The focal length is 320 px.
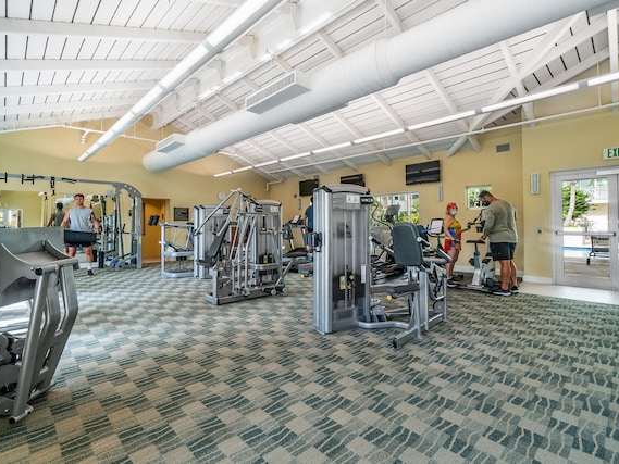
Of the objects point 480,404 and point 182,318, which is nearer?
point 480,404

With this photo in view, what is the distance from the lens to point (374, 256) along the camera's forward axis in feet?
20.0

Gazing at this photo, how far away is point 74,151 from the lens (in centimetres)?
1016

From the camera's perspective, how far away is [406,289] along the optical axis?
10.8 ft

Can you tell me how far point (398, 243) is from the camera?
142 inches

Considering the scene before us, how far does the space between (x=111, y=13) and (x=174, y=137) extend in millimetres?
4090

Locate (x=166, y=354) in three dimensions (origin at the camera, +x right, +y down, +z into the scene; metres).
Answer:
(-1.33, 1.15, 3.02)

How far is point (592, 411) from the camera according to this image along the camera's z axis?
1988mm

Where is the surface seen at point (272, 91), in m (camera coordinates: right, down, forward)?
(-0.58, -2.21, 5.08)

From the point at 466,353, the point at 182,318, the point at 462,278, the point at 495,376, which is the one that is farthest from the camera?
the point at 462,278

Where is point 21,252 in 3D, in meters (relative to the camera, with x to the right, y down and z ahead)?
(-1.86, 0.13, 2.11)

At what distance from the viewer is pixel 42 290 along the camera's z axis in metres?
1.93

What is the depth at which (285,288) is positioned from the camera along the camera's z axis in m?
6.25

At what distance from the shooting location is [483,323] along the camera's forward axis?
387 cm

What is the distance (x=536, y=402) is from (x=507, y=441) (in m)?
0.57

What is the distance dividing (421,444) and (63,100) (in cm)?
903

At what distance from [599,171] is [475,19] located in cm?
483

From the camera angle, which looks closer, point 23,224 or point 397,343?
point 397,343

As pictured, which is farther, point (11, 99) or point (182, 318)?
point (11, 99)

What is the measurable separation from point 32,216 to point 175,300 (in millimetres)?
7312

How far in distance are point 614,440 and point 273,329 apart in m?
2.90

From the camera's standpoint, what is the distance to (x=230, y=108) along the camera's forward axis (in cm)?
948

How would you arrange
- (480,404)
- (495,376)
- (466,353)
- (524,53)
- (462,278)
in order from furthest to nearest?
(462,278)
(524,53)
(466,353)
(495,376)
(480,404)
